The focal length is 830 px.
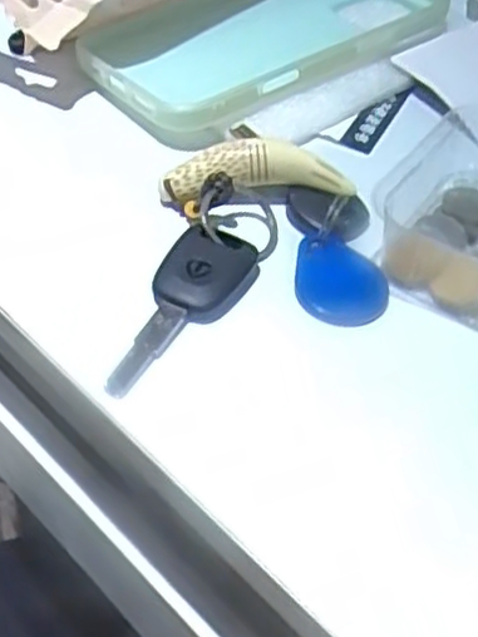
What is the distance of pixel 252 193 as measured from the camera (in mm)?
305

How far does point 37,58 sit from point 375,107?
150 mm

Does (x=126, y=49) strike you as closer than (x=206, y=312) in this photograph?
No

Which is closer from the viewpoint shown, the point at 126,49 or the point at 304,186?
the point at 304,186

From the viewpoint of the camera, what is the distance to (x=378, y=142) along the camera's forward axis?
13.73 inches

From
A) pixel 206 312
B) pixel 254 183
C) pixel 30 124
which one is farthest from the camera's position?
pixel 30 124

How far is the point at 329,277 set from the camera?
0.288 metres

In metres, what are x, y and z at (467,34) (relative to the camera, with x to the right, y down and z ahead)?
(0.104, -0.129, 0.382)

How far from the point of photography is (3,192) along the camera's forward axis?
1.825 feet

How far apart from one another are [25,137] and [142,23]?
5.73 inches

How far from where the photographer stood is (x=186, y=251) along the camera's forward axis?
0.279m

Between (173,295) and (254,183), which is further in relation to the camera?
(254,183)

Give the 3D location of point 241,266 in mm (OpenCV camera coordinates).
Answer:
(1, -17, 279)

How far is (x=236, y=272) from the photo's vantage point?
27.6 cm

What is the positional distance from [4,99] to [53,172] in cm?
6.4

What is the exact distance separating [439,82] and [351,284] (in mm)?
135

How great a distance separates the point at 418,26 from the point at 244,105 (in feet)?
0.318

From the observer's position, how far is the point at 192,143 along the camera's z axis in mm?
330

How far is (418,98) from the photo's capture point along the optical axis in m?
0.370

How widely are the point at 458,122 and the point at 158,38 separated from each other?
144mm

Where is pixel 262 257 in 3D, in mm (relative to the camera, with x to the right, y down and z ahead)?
(8, -21, 293)

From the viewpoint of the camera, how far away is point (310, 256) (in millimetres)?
292

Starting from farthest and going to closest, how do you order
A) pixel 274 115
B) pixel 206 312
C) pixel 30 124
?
pixel 30 124
pixel 274 115
pixel 206 312
